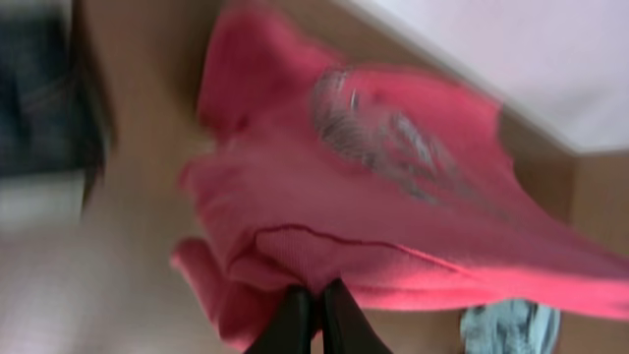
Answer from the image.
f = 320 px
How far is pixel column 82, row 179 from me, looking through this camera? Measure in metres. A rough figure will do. 0.28
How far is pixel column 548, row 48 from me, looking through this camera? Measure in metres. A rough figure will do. 0.53
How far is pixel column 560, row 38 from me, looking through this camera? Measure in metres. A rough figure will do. 0.50
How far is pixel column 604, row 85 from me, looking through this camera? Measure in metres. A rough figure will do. 0.59
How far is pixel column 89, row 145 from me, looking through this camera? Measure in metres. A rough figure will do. 0.28
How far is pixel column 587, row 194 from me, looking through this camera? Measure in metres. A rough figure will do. 0.88
